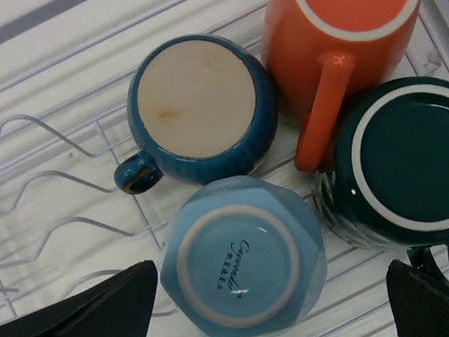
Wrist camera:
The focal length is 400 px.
### Scanning sideways across the image, starting from which edge, left or right, would the dish rack at [40, 225] turn up sooner?
left

### If a text caption were centered exactly between the orange mug and the dark teal cup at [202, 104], on which side of the caption would the orange mug be: right or left?
right

### If this camera image were flipped horizontally twice, which side of the orange mug would the dark teal cup be on: left or right?
left

### Scanning upward from the bottom edge of the image, which of the orange mug or the dark teal cup do you hit first?
the dark teal cup

